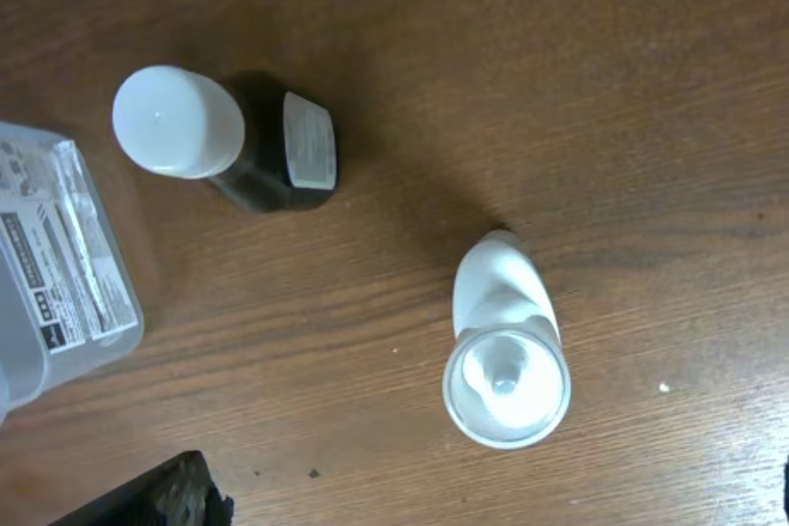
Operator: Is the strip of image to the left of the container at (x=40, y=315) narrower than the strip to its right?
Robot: yes
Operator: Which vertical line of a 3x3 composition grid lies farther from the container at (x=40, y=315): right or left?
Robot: right
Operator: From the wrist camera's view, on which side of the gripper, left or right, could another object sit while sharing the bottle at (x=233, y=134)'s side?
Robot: left
